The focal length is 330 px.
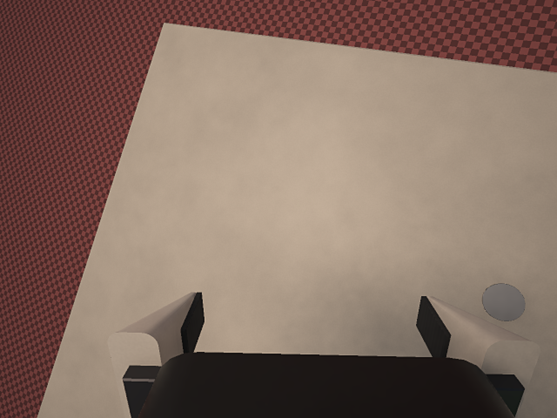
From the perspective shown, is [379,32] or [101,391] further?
[379,32]

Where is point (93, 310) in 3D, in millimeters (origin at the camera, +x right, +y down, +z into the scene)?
(-179, 98, 322)

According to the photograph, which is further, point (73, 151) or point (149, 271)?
point (73, 151)

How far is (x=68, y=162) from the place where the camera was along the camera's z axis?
1.30 meters

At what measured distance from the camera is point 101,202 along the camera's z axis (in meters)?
1.22

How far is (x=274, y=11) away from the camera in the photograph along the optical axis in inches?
41.60

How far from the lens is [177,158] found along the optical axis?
30.7 centimetres

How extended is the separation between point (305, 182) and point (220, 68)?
0.14 m

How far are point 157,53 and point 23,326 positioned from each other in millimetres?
1430

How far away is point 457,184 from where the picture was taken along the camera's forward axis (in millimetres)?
227

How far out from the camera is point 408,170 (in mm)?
238

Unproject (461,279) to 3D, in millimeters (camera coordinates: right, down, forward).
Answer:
(122, 47, 220)

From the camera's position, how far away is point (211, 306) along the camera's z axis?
28.0 cm

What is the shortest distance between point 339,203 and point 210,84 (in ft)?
0.53

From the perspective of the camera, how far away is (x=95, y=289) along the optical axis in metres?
0.32

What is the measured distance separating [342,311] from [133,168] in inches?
9.21

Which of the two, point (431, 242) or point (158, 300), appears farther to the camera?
point (158, 300)
